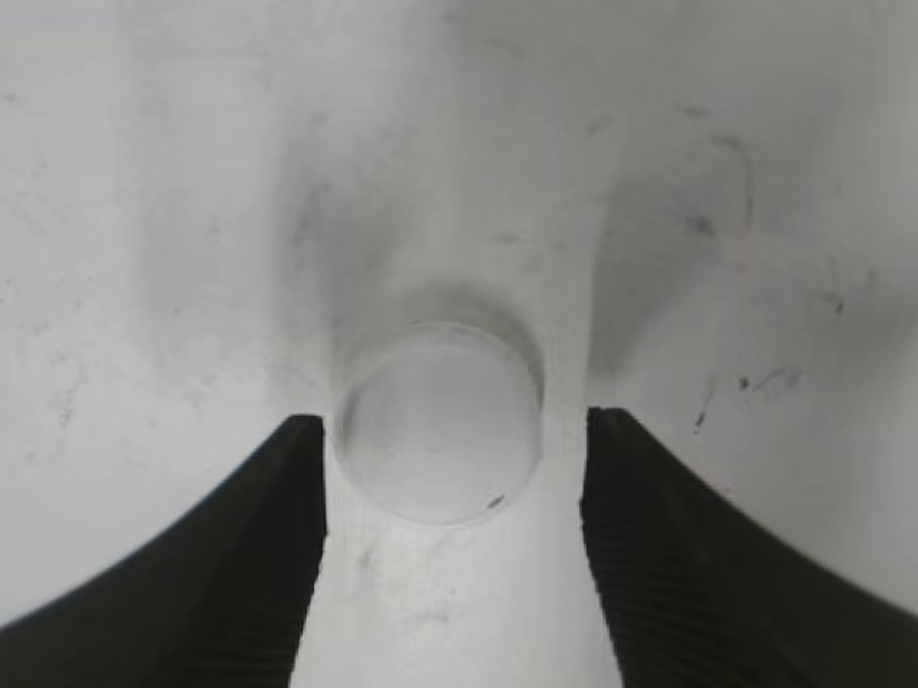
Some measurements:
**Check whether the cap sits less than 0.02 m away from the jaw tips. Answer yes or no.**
Yes

